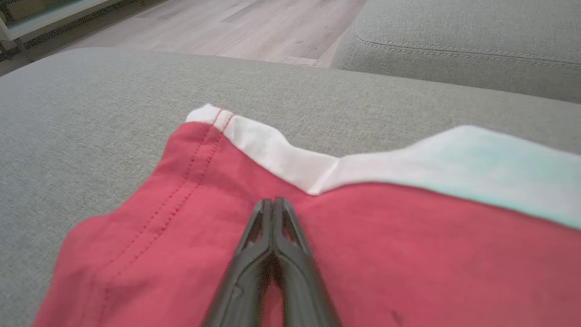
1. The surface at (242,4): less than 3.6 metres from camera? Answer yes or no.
yes
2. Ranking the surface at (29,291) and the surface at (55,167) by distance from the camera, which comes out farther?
the surface at (55,167)
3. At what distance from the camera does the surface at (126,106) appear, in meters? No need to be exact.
0.22 metres
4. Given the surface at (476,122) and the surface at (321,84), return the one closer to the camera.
the surface at (476,122)
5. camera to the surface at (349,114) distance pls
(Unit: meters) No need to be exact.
0.19 metres
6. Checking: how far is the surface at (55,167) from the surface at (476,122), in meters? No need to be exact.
0.26 metres
